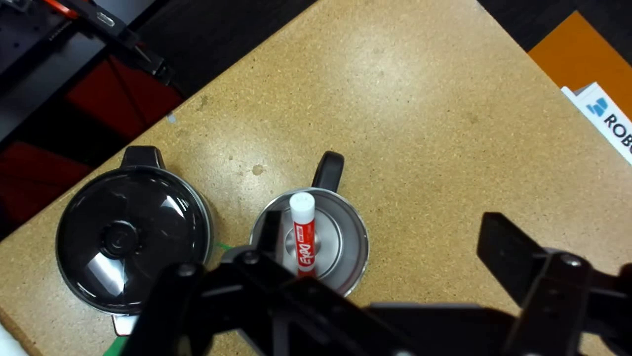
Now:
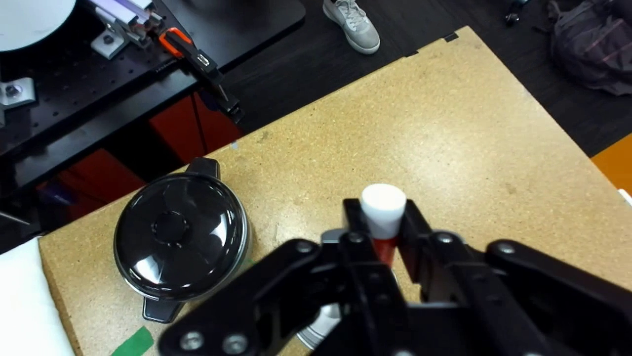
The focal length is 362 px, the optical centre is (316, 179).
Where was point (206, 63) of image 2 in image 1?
[111, 24]
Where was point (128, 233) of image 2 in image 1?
[72, 252]
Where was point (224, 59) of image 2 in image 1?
[131, 13]
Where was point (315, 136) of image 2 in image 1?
[261, 92]
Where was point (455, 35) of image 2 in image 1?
out of view
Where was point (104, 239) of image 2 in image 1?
[47, 253]
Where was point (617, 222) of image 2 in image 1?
[573, 134]
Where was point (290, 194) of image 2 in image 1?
[246, 164]
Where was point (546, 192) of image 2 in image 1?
[506, 115]
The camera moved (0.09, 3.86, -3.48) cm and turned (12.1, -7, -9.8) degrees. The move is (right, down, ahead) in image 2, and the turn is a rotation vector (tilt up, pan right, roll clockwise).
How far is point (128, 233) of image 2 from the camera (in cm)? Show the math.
Same point in image 1: (72, 252)
Lens distortion: small
Corrected for the turn = (72, 252) rotated by (-12.1, 7, 9.8) degrees = (106, 288)
Shift in y = 288 − 233 = 55 px
Pixels from centre = 288 − 179 = 109 px
Depth = (focal length × move down − pixels from centre × move ahead) ÷ shift = (362 × 3.86 − 109 × (-3.48)) ÷ 55 = (1397.32 − (-379.32)) ÷ 55 = 1776.64 ÷ 55 = 32.3 cm
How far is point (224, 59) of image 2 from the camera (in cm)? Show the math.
Same point in image 1: (131, 13)
Lens distortion: small
Corrected for the turn = (131, 13) rotated by (-12.1, 7, 9.8) degrees = (215, 82)
Shift in y = 82 − 59 = 23 px
Pixels from centre = 82 − 179 = -97 px
Depth = (focal length × move down − pixels from centre × move ahead) ÷ shift = (362 × 3.86 − (-97) × (-3.48)) ÷ 23 = (1397.32 − 337.56) ÷ 23 = 1059.76 ÷ 23 = 46.1 cm
